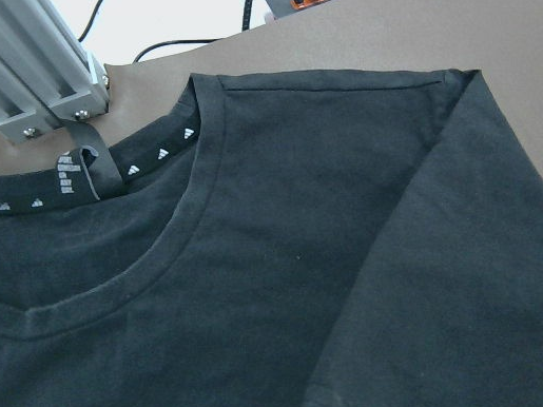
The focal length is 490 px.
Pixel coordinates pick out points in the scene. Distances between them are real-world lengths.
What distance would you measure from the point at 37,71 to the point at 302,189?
0.504 feet

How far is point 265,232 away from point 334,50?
0.13m

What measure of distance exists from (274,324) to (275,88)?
0.14 meters

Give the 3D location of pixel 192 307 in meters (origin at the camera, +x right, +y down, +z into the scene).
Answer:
(-0.040, 0.053, 0.249)

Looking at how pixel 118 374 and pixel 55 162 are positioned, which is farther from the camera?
pixel 55 162

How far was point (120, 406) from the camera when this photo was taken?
23.5cm

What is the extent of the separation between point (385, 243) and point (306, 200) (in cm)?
4.7

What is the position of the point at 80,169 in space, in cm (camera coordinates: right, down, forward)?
(-10.3, -1.8, 26.0)

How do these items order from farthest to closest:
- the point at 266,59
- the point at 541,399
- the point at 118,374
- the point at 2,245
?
the point at 266,59
the point at 2,245
the point at 118,374
the point at 541,399

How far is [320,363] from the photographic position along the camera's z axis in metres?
0.23

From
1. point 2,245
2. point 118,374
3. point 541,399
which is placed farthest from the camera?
point 2,245

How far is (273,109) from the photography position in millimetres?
284

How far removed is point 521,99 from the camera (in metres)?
0.28

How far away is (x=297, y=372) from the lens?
234mm

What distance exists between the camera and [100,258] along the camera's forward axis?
261 millimetres

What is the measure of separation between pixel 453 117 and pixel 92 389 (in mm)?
236

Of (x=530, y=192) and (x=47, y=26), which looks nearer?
(x=47, y=26)

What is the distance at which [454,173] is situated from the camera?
0.859 feet

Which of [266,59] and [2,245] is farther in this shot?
[266,59]

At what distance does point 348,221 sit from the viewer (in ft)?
0.85

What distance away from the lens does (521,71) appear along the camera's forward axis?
0.927 ft

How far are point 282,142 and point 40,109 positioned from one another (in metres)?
0.14

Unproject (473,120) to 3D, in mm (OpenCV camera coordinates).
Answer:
(112, -46, 271)
